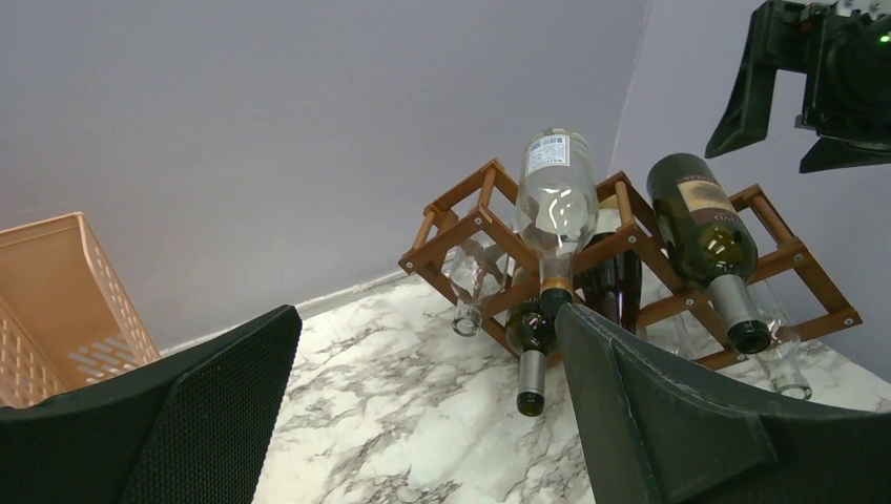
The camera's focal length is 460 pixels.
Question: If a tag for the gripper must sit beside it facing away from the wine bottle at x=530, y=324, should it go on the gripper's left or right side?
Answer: Left.

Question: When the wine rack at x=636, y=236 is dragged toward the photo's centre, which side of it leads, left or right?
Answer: Left.

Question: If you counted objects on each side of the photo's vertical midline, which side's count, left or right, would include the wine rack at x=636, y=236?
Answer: Right.

